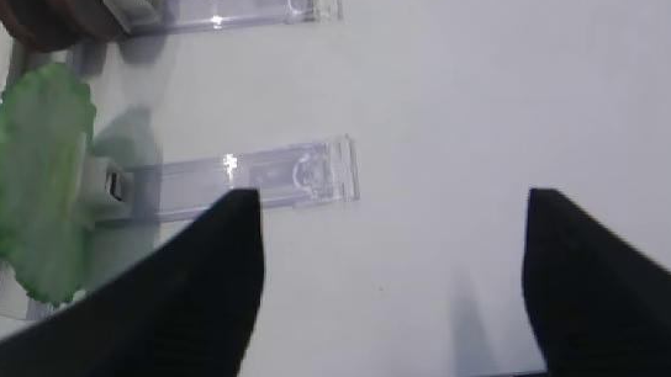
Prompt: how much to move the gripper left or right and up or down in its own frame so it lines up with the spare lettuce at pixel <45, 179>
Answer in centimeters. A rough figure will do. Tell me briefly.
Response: Move the gripper 16 cm left and 7 cm down.

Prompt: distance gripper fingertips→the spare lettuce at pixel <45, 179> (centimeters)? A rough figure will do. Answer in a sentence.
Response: The gap between the jaw tips and the spare lettuce at pixel <45, 179> is about 22 cm.

